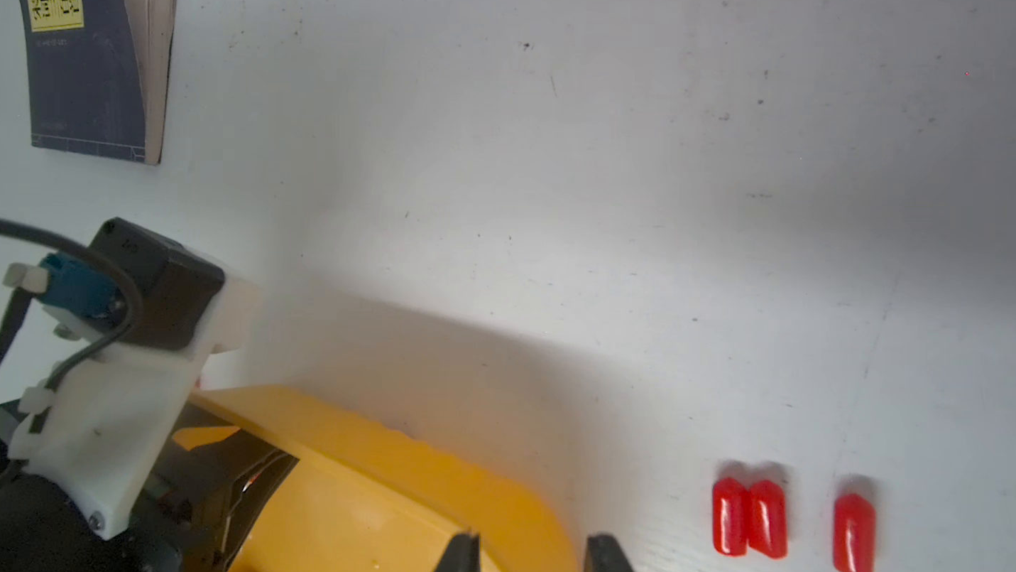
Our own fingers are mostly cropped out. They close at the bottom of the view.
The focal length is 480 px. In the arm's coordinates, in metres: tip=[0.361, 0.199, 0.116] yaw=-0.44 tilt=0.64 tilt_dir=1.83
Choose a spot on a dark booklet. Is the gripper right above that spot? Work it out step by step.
Dark booklet: at (99, 2)
Spot straight below the gripper: (639, 427)
Error right in the picture ≈ -0.369 m
Error up in the picture ≈ 0.237 m
Picture right, in the arm's axes = (cos(yaw), sin(yaw)) = (cos(-0.44), sin(-0.44)) = (0.905, -0.426)
Picture up, in the arm's axes = (-sin(yaw), cos(yaw)) = (0.426, 0.905)
Move = error right · picture right + error up · picture up = -0.369 · (0.905, -0.426) + 0.237 · (0.426, 0.905) = (-0.233, 0.372) m
Target = tip + move = (0.361, 0.199) + (-0.233, 0.372) = (0.128, 0.571) m
Distance to move = √((-0.233)² + 0.372²) = 0.439 m
Lined up (within 0.02 m)? 0.439 ≥ 0.02, so no
